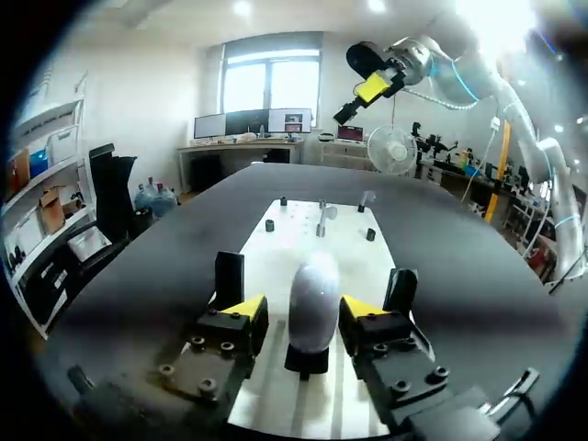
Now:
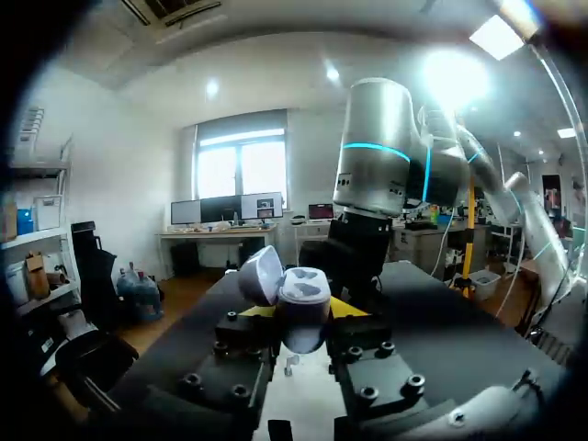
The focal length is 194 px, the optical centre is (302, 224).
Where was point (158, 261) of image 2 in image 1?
[178, 173]
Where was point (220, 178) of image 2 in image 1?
[248, 93]
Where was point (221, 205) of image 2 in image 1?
[248, 118]
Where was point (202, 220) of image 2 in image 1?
[227, 133]
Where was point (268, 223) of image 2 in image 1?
[295, 137]
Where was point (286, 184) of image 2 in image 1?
[317, 102]
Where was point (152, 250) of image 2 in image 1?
[172, 163]
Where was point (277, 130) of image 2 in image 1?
[312, 51]
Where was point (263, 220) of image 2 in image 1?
[290, 135]
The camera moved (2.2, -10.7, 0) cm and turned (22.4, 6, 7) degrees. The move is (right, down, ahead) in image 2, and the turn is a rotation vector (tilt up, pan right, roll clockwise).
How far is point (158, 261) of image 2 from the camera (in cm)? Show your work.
Same point in image 1: (178, 173)
Lens distortion: too large to triangulate
Estimated depth ≈ 223.3 cm
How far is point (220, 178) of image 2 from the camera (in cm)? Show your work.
Same point in image 1: (248, 93)
Lens distortion: too large to triangulate
Estimated depth ≈ 295.3 cm
